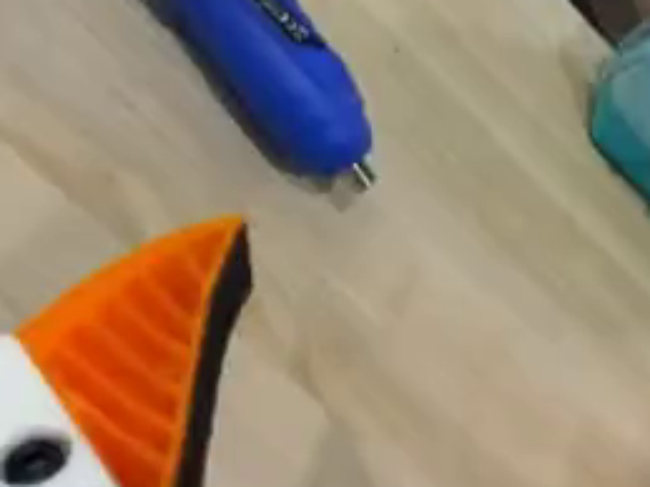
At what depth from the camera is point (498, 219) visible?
0.272 meters

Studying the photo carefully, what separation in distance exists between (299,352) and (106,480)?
11.3cm

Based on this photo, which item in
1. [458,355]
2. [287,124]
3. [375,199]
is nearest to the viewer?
[287,124]

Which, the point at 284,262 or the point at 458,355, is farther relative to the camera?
the point at 458,355

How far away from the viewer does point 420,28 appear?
0.229m

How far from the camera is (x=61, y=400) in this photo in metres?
0.141

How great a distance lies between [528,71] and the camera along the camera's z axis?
26.1 centimetres

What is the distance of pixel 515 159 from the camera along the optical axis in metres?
0.269

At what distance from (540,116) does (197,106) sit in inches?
4.73

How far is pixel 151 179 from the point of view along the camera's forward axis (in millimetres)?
193

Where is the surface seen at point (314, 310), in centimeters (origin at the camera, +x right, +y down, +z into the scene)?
(-0.2, 1.7, 23.3)

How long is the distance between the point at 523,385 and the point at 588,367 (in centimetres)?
4.0

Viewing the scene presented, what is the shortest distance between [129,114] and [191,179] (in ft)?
0.068

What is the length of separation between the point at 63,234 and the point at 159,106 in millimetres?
31

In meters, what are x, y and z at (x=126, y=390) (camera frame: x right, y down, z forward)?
(-0.030, 0.022, 0.146)

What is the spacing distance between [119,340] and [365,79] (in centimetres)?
9.6

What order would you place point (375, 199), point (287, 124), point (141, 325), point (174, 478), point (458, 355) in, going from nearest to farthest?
1. point (174, 478)
2. point (141, 325)
3. point (287, 124)
4. point (375, 199)
5. point (458, 355)

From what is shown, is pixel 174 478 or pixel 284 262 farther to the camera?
pixel 284 262

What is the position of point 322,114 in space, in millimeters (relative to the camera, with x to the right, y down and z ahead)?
(0, -28, 202)

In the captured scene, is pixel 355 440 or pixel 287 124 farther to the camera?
pixel 355 440

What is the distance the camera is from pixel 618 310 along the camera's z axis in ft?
1.100

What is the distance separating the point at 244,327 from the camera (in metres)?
0.220

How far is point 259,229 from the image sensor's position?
0.703 ft
